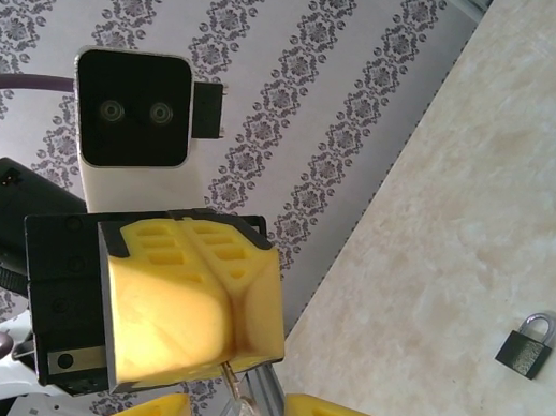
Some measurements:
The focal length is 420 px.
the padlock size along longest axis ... 5 cm
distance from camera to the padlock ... 33 cm
